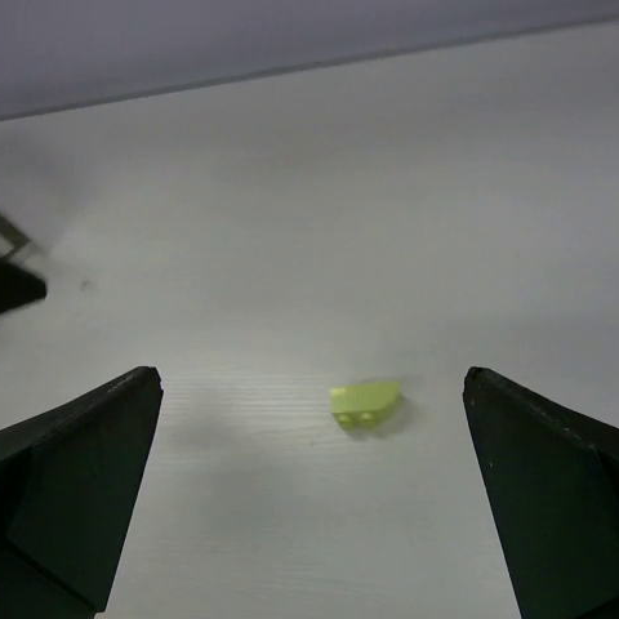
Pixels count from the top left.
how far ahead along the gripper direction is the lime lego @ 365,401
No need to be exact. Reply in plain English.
The axial distance from the jaws to the lime lego @ 365,401 is 4 in.
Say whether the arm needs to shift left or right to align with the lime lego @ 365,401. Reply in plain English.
The lime lego @ 365,401 is positioned to the gripper's right.
